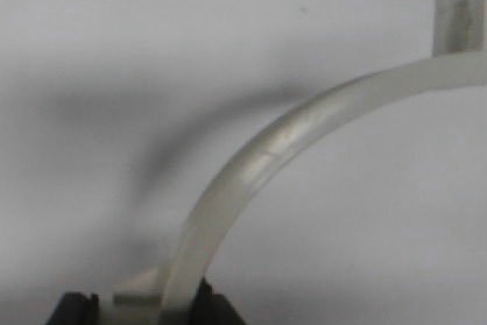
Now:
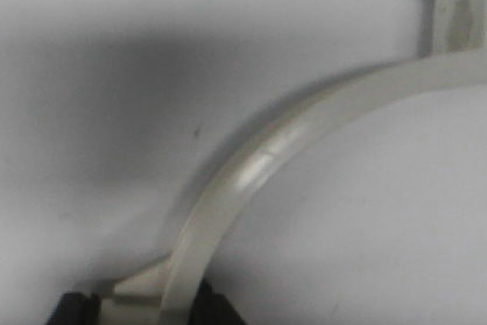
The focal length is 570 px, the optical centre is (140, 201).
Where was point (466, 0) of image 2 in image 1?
moved
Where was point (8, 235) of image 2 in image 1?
[147, 223]
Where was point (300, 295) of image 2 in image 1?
[338, 259]
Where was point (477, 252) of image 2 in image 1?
[453, 227]
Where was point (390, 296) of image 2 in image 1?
[397, 258]
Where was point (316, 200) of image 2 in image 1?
[346, 194]
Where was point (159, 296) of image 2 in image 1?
moved
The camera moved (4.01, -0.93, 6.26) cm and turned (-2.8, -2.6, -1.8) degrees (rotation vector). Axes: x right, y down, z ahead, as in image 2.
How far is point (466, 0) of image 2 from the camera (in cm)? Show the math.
In image 1: it moved, so can't triangulate
Depth ≈ 11.3 cm
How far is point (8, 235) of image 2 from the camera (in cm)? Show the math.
In image 1: (147, 223)
Lens distortion: small
Without the rotation = (147, 223) rotated by (2.8, 2.6, 1.8) degrees = (173, 196)
Parallax in x = 173 − 8 = 165 px
Pixels from centre = 173 − 140 = 33 px
Depth = (focal length × move right − pixels from centre × move ahead) / parallax = (570 × 4.01 − 33 × 6.26) / 165 = (2285.7 − 206.58) / 165 = 2079.12 / 165 = 12.6 cm
